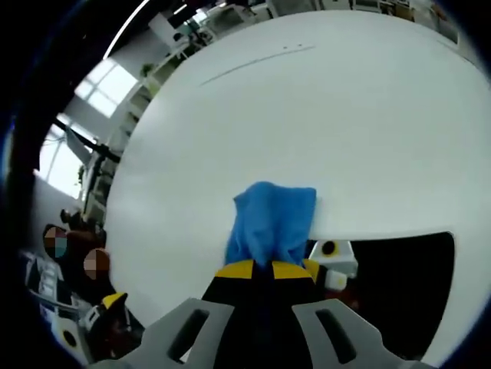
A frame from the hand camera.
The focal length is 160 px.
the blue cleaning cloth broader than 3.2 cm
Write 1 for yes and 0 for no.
1

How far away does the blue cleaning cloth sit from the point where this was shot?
~11.9 cm

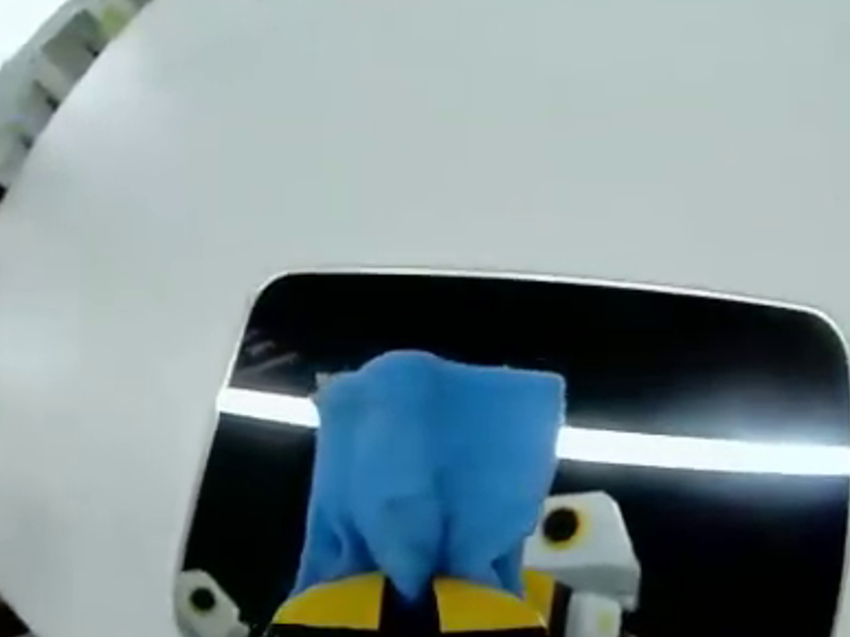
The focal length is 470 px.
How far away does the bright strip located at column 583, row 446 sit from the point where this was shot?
~12.8 cm

